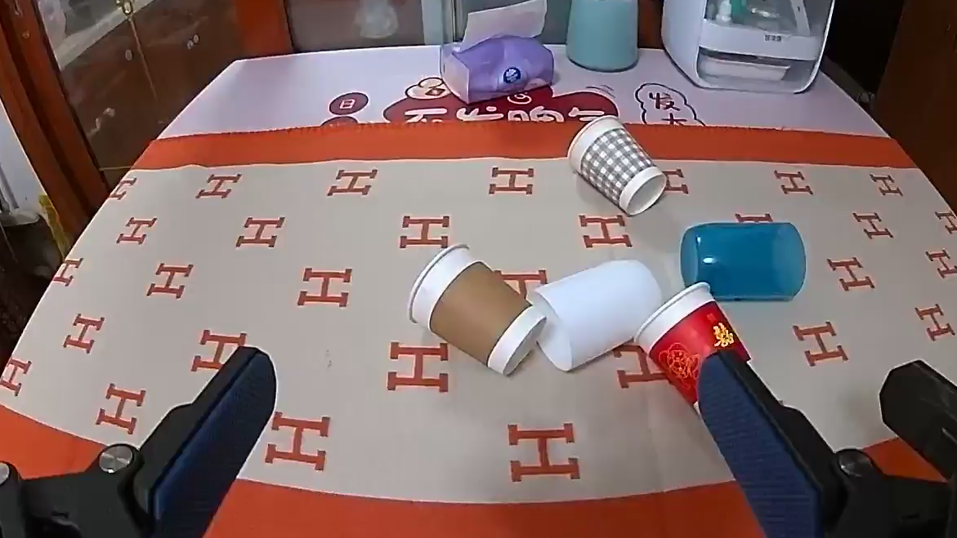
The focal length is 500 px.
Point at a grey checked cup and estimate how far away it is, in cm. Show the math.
Position in the image: (615, 163)
Endpoints: (582, 129), (650, 207)
Apparent span = √((650 − 582)² + (207 − 129)²) = 103 px
Actual span ≈ 10.4 cm
Depth = focal length × actual span / apparent span = 500 × 10.4 / 103 = 50.5 cm
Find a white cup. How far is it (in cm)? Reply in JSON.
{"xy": [597, 310], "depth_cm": 34.1}
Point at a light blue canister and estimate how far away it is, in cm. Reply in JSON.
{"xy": [601, 22], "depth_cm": 68.6}
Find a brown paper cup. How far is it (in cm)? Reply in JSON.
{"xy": [479, 310], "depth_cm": 33.8}
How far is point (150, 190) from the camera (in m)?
0.54
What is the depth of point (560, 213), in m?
0.49
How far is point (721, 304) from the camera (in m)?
0.40
